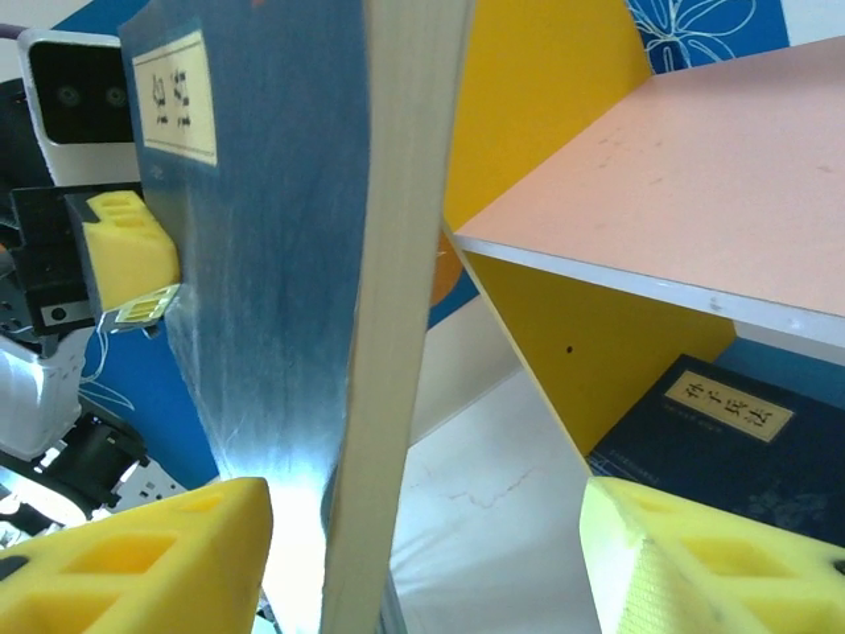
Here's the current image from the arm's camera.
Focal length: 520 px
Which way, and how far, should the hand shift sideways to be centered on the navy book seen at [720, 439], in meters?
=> Probably 0.223m to the right.
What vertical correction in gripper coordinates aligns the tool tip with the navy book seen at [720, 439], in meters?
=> It's 0.185m down in the gripper's frame.
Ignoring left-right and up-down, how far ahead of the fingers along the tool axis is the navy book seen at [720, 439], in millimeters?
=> The navy book seen at [720, 439]: 239mm.
